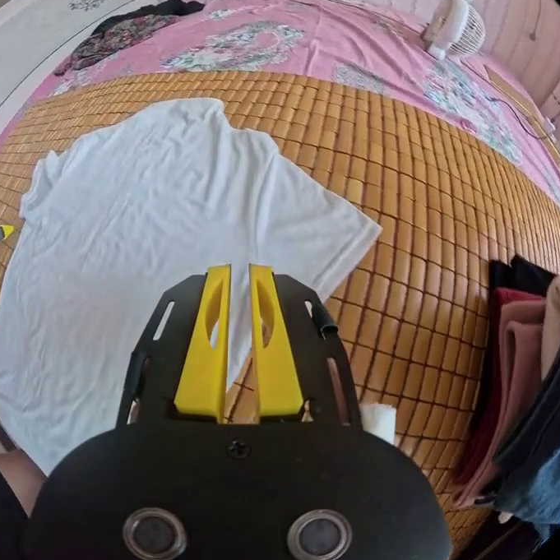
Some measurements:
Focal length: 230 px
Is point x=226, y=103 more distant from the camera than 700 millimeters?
No.

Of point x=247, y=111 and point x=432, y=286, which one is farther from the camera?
It would be point x=247, y=111.

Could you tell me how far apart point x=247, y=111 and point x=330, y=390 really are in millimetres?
382 millimeters

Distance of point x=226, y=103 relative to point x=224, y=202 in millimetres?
About 209 millimeters apart.

